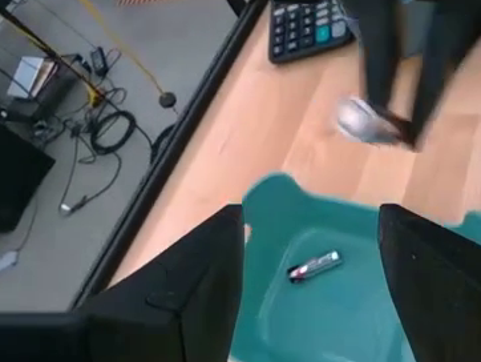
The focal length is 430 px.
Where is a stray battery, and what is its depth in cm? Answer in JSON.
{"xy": [322, 262], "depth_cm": 38.0}
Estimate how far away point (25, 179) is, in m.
2.404
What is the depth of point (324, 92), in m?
0.514
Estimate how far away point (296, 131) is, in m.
0.499
